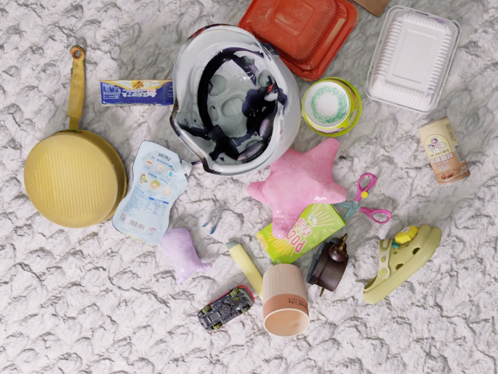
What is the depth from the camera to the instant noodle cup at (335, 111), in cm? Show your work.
Edge pixels: (301, 107), (362, 107)
Real size across the line of sight: about 10.5 cm
Apparent size = 362 - 301 = 61 px
Focal length: about 510 px
Distance = focal length * real size / apparent size = 510 * 10.5 / 61 = 87.8 cm
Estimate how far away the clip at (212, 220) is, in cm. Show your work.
Edge pixels: (220, 206), (204, 227)
Real size across the line of sight: about 5.3 cm
Apparent size = sqrt((220 - 204)^2 + (227 - 206)^2) = 26 px
Distance = focal length * real size / apparent size = 510 * 5.3 / 26 = 104.0 cm
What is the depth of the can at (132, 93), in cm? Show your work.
Edge pixels: (100, 92), (173, 92)
Real size across the line of sight: about 13.6 cm
Apparent size = 173 - 100 = 73 px
Distance = focal length * real size / apparent size = 510 * 13.6 / 73 = 95.0 cm
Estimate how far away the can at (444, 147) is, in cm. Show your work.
Edge pixels: (431, 121), (455, 181)
Real size across the line of sight: about 11.5 cm
Apparent size = sqrt((455 - 431)^2 + (181 - 121)^2) = 65 px
Distance = focal length * real size / apparent size = 510 * 11.5 / 65 = 90.2 cm
